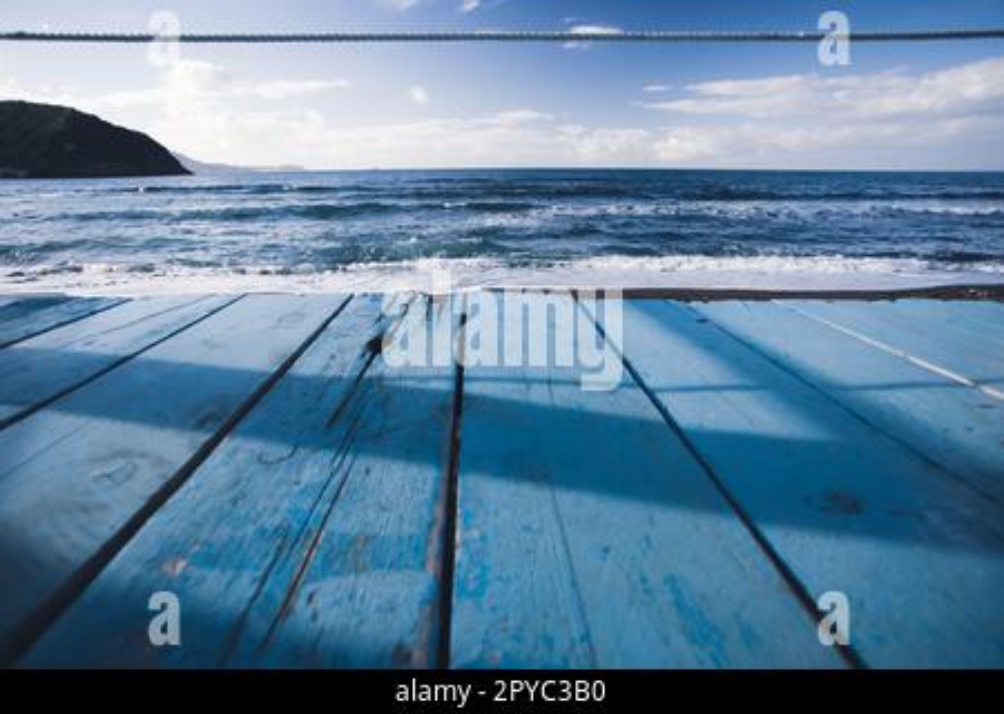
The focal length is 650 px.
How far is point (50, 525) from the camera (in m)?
0.443
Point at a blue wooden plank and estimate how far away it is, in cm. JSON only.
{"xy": [293, 525], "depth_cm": 44.3}
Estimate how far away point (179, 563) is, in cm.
40.9
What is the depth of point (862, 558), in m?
0.416
